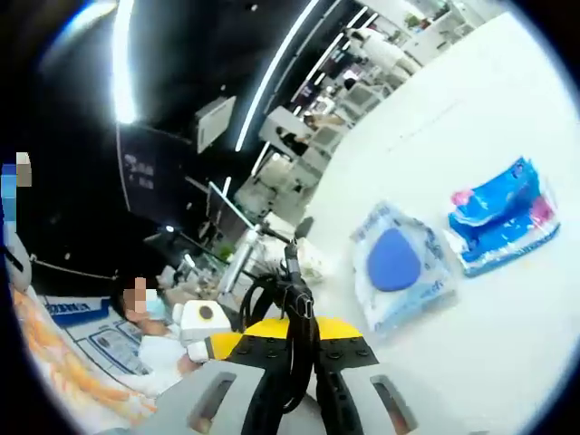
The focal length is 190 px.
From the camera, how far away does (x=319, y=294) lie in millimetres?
370

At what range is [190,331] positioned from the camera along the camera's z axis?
0.650ft

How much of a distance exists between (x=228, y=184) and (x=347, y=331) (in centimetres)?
572.5

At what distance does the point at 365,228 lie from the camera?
320 mm

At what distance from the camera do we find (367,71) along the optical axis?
7.264ft

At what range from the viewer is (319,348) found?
0.068 metres

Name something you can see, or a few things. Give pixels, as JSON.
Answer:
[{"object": "black looped cable", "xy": [285, 303]}]

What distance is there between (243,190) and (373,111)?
502.6 centimetres

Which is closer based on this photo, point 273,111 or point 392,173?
point 392,173

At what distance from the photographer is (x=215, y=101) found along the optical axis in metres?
2.480

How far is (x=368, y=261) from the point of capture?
0.910ft

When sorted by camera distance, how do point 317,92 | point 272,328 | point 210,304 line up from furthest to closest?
1. point 317,92
2. point 210,304
3. point 272,328

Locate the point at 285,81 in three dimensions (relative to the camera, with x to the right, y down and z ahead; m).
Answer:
(-0.385, -4.153, 4.333)

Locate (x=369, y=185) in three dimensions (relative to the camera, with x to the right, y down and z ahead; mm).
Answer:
(175, -102, 451)

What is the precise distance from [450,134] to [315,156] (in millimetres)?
3467

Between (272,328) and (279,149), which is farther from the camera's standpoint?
(279,149)

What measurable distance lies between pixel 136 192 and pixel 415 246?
1045 millimetres

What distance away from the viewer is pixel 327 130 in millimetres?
2504
